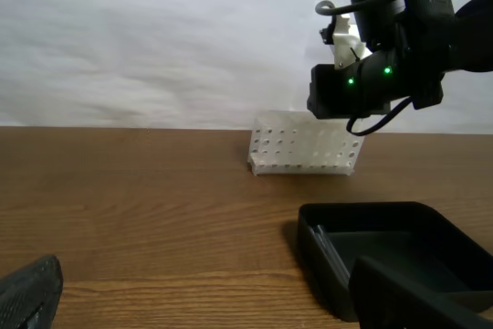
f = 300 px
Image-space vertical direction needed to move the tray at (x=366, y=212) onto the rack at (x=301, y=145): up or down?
up
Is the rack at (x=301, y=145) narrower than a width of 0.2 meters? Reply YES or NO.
YES
